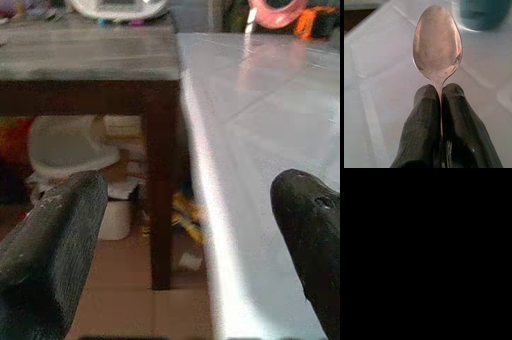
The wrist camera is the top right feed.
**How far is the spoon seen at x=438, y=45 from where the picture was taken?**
Approximately 4.6 in

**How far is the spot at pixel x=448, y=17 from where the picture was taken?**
Approximately 4.6 in

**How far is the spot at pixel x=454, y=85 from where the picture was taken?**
Approximately 3.8 in

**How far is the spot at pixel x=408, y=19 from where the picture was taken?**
Approximately 10.1 in

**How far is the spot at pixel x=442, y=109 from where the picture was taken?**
Approximately 3.2 in

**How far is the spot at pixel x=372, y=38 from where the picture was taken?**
Approximately 8.8 in

